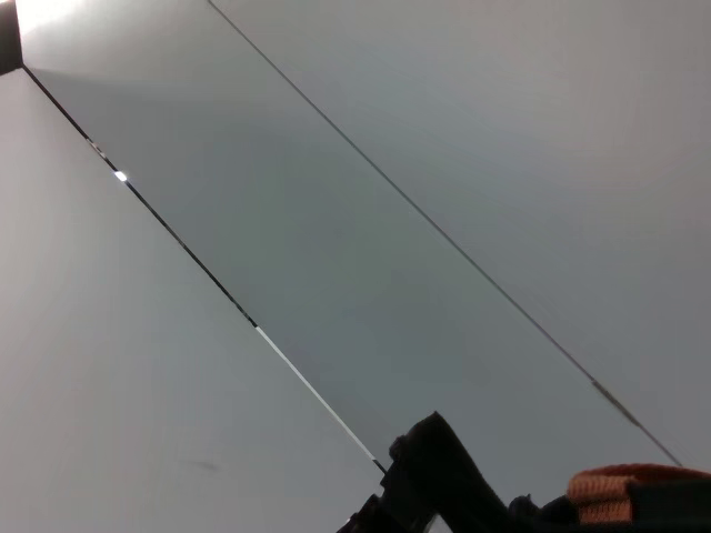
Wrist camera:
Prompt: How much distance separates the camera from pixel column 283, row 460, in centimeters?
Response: 82.9 centimeters

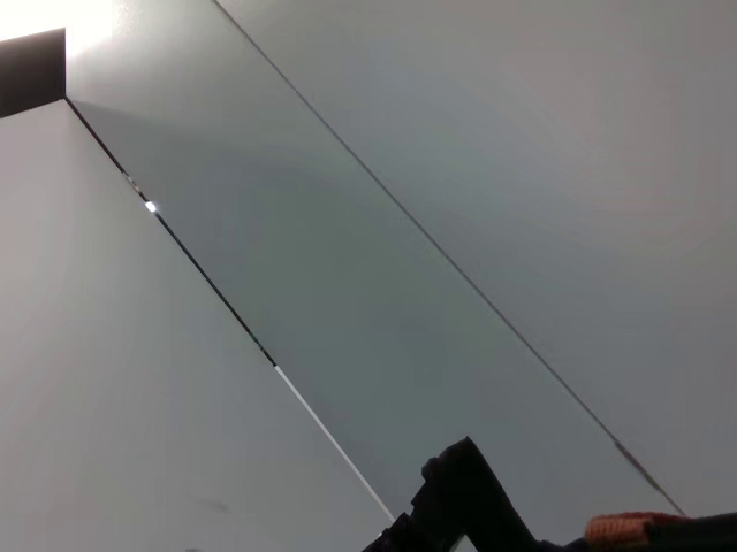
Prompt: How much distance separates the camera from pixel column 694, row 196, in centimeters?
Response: 40.7 centimeters

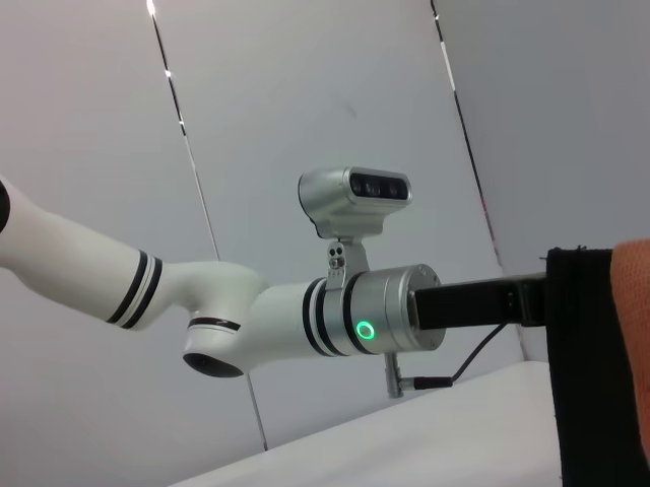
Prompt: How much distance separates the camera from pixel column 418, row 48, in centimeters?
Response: 89.0 centimeters

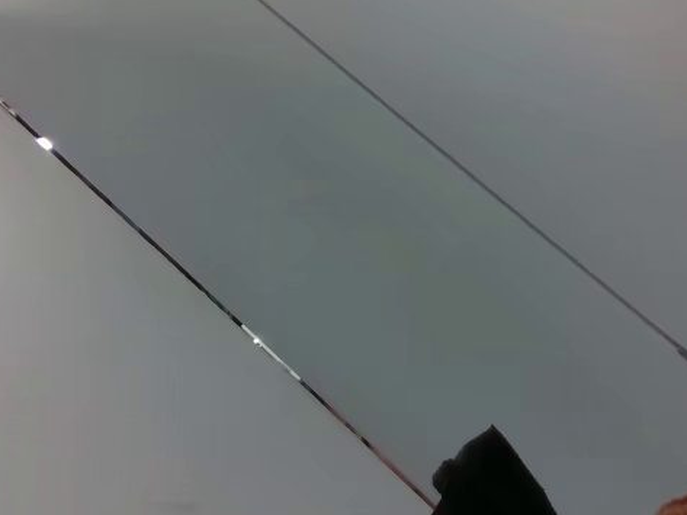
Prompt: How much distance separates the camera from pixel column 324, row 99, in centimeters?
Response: 58.5 centimeters

